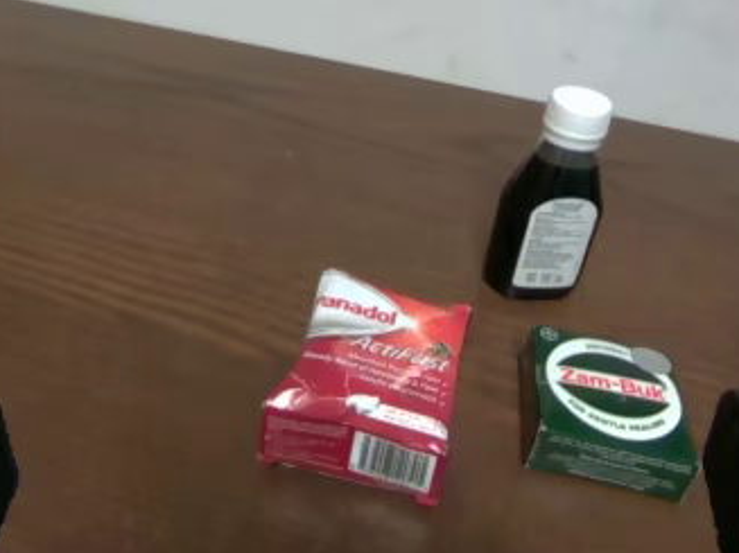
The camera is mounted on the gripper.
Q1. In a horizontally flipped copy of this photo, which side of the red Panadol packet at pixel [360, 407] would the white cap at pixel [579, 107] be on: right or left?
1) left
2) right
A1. 1

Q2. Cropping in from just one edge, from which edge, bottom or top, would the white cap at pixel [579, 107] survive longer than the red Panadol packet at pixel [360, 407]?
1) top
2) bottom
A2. 2

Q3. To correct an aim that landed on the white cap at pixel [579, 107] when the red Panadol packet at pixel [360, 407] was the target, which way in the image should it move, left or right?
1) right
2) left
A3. 2

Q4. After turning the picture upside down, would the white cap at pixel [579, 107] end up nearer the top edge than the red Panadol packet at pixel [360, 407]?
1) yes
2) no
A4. 2

